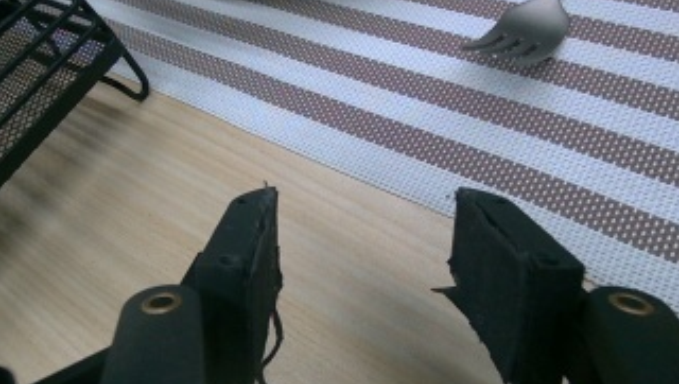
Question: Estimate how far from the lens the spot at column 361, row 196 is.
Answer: I'd say 150 millimeters.

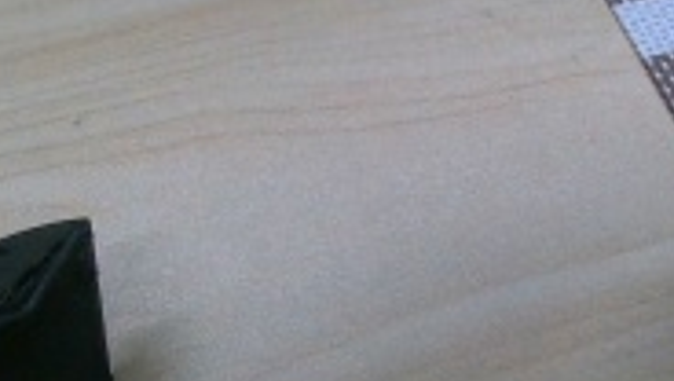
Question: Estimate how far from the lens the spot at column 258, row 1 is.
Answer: I'd say 131 millimeters.

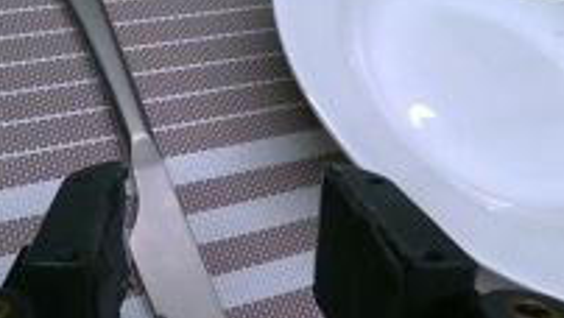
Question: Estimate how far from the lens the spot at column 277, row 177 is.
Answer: I'd say 220 millimeters.

